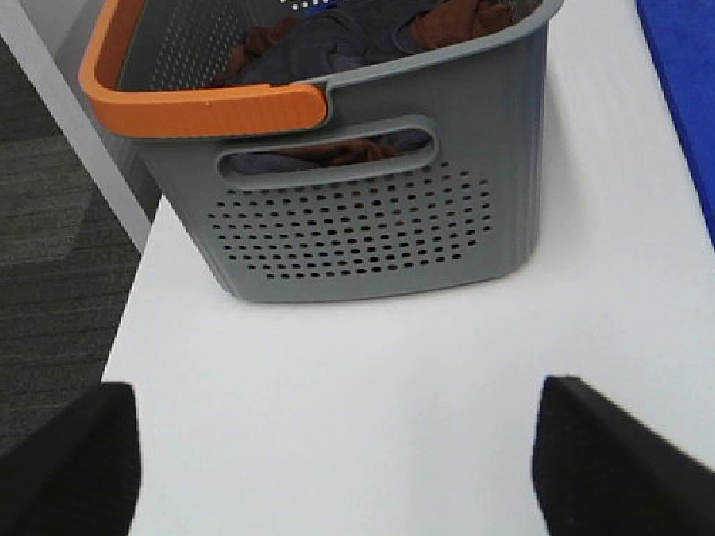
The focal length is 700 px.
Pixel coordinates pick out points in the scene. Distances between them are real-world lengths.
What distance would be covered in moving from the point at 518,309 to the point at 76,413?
38.4 cm

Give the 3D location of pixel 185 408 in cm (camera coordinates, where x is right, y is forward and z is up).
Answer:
(-11.2, 45.5, -9.1)

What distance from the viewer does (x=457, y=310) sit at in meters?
0.465

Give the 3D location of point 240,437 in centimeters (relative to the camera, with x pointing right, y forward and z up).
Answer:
(-7.2, 43.5, -10.4)

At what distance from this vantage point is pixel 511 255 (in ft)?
1.492

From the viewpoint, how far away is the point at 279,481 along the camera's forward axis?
41.2 centimetres

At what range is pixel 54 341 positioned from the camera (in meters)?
1.399

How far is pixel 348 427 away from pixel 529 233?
167mm

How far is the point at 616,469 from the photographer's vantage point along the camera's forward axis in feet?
0.308

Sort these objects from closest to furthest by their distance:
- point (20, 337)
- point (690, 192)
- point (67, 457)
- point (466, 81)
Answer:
point (67, 457) → point (466, 81) → point (690, 192) → point (20, 337)

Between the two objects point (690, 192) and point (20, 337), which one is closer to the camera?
point (690, 192)

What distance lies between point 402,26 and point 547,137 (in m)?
0.155

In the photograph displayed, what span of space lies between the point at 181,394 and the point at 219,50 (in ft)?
0.977

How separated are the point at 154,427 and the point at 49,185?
146.1 centimetres

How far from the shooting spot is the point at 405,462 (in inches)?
15.92

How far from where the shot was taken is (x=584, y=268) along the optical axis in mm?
468

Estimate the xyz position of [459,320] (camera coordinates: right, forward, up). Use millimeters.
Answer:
(66, 460, -34)

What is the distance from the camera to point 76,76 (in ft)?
1.826

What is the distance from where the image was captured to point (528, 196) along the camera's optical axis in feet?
1.389

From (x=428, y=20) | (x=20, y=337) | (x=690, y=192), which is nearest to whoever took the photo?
(x=690, y=192)

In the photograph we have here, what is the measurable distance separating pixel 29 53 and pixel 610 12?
0.501 meters

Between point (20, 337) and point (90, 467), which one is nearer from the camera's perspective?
point (90, 467)

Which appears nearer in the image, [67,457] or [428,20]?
[67,457]
